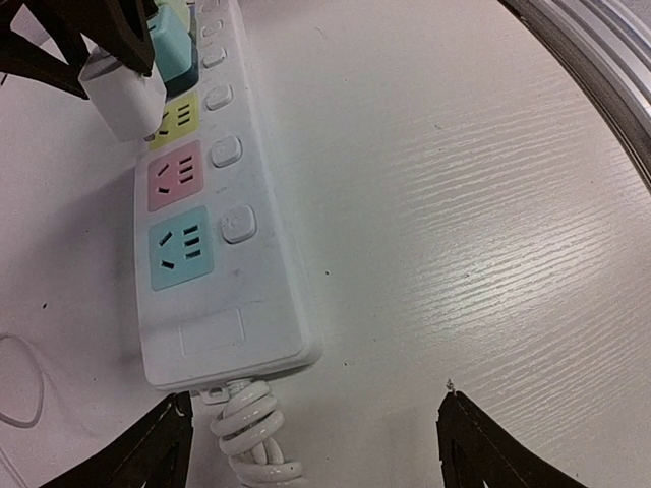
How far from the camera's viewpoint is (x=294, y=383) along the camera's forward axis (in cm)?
14.6

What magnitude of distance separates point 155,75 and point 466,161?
162mm

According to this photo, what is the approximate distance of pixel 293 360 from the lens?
0.402 ft

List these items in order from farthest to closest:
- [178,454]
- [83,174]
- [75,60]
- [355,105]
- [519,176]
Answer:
[83,174] > [355,105] > [519,176] > [75,60] > [178,454]

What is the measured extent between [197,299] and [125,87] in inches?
3.85

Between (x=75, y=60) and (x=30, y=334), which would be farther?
(x=30, y=334)

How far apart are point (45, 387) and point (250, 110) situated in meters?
0.232

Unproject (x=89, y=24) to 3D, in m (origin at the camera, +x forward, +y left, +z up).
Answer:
(0.084, 0.076, 0.072)

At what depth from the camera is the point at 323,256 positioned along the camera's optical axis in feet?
0.541

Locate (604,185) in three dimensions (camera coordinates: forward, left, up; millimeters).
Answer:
(142, -157, 29)

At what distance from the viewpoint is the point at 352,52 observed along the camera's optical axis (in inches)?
8.31

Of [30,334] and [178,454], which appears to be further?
[30,334]

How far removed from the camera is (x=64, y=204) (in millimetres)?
230

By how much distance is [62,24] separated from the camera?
0.104 meters

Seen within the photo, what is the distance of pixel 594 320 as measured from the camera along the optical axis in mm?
122

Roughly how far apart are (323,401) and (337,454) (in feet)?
0.084

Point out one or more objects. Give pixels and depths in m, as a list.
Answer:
- strip (276,295): 0.131 m

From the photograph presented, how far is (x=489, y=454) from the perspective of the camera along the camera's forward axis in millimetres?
61
